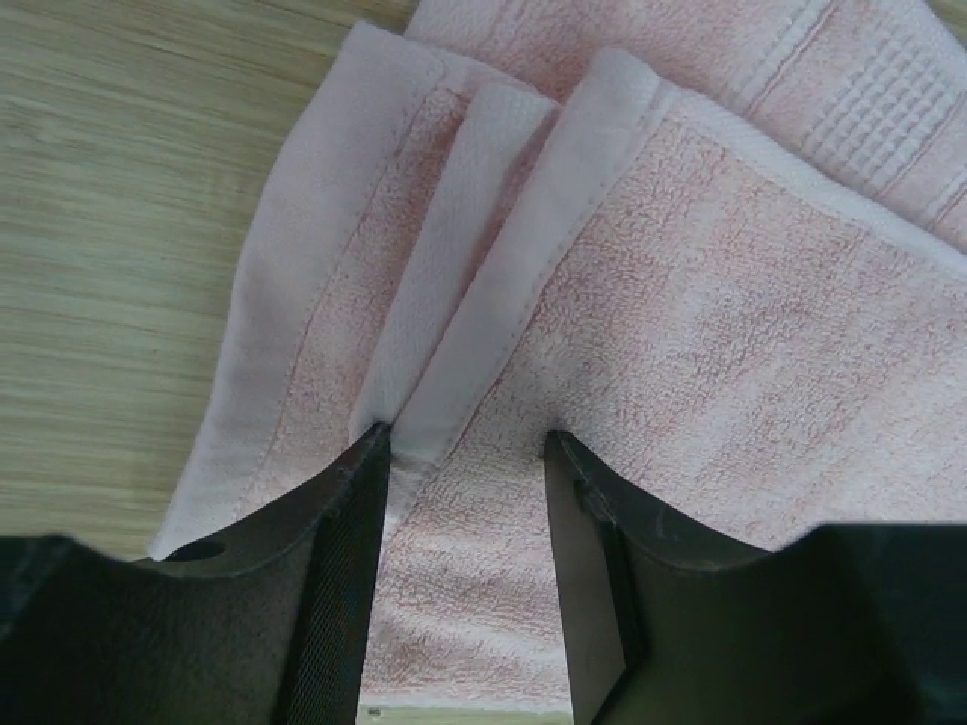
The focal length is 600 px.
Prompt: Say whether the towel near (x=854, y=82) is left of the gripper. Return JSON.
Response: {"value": false}

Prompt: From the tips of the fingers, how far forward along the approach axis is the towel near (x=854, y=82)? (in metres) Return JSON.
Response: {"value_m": 0.047}

